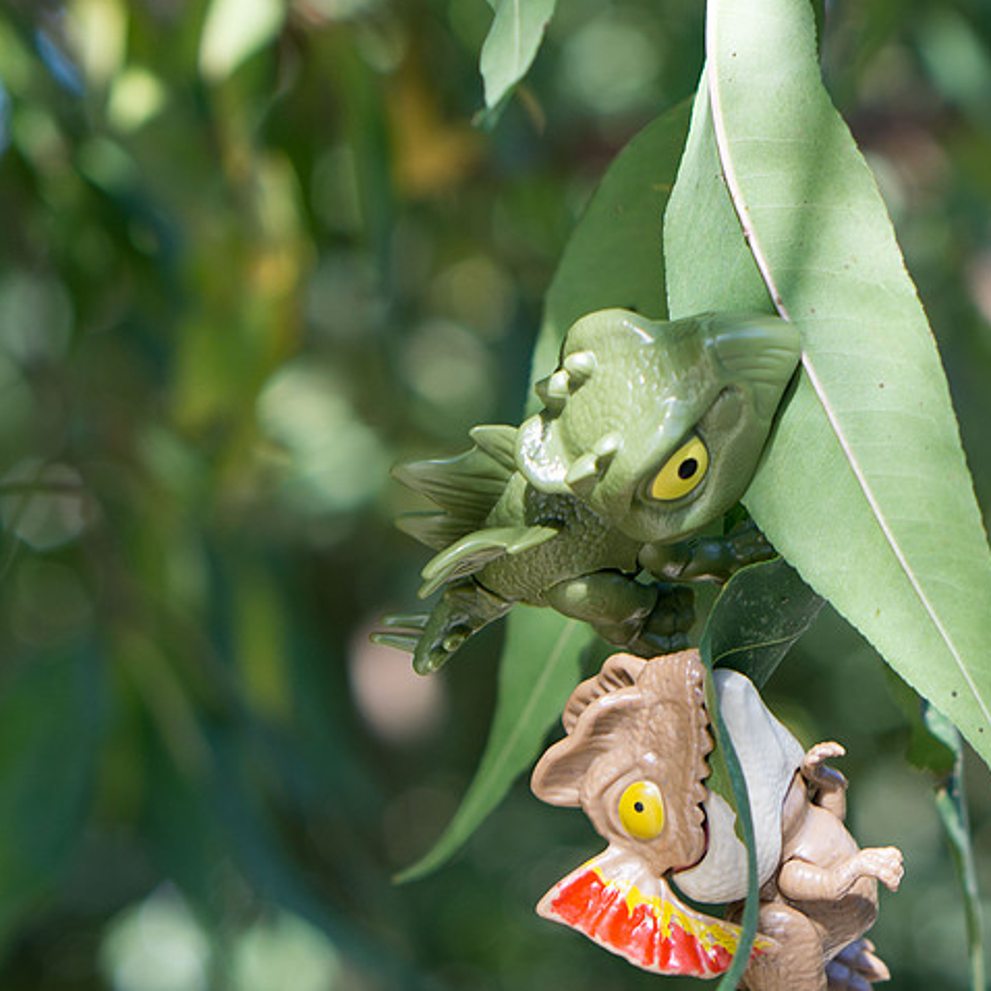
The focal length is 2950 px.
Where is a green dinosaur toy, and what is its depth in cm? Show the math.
Location: (604, 484)
Edges: (397, 645), (790, 328)
Size in the image = sqrt((790 - 397)**2 + (645 - 328)**2) = 505 px
Actual size ~ 5.2 cm
Distance from the camera = focal length * actual size / size in the image = 2950 * 5.2 / 505 = 30.4 cm
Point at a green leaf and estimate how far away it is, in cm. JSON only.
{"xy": [853, 382], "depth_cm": 29.5}
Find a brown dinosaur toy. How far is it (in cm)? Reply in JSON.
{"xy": [705, 863], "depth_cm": 31.5}
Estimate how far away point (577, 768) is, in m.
0.319
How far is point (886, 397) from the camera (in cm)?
29.4
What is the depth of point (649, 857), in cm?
31.5
